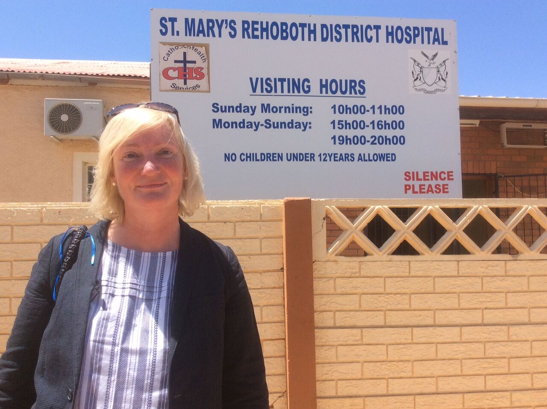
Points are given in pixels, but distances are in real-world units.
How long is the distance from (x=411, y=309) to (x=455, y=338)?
14.0 inches

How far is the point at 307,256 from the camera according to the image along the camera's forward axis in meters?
2.92

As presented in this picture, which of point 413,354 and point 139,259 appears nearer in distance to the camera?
point 139,259

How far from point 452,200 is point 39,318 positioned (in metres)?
2.70

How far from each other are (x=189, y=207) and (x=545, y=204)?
8.91 feet

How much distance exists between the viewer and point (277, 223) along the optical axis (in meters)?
2.98

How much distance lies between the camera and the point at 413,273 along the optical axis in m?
3.03

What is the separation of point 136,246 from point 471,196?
5674mm

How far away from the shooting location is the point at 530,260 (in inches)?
123

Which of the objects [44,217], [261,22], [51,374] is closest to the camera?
[51,374]

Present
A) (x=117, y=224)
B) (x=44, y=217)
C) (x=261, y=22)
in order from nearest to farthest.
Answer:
(x=117, y=224) → (x=44, y=217) → (x=261, y=22)

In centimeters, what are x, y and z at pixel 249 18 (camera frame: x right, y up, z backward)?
(-21, 165, -398)

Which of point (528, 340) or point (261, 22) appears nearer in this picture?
point (528, 340)

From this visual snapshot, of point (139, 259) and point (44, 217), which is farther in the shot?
point (44, 217)

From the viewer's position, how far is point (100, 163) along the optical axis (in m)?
1.55

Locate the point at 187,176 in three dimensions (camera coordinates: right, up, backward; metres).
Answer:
(-0.31, 0.10, -1.61)

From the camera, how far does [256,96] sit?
3977 mm

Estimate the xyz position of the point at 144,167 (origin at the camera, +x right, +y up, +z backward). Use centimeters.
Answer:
(-41, 12, -143)

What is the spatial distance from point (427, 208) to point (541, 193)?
13.0 feet

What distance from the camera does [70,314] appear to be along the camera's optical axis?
1.31 m

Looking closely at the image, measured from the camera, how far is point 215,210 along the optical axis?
2.93 metres

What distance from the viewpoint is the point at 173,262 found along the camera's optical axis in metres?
1.47

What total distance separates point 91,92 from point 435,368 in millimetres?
5254
